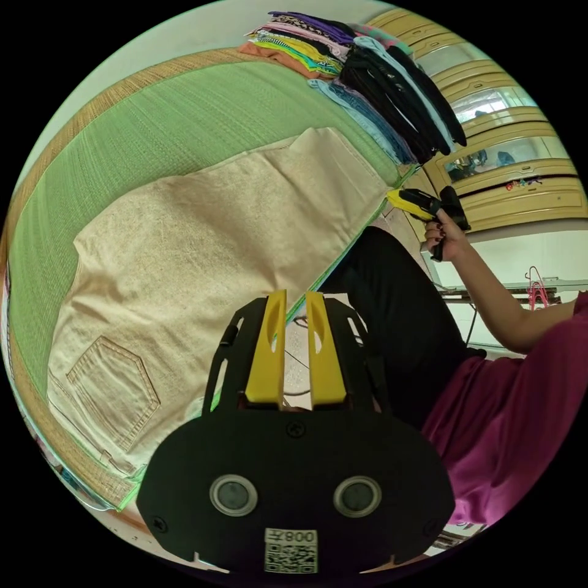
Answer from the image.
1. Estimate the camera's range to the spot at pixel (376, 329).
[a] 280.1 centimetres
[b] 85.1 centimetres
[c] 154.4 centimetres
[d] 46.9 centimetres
[d] 46.9 centimetres
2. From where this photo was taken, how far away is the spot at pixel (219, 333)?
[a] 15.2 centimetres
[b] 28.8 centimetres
[b] 28.8 centimetres
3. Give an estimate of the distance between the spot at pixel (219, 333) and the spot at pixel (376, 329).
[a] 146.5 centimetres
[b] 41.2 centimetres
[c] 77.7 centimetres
[b] 41.2 centimetres
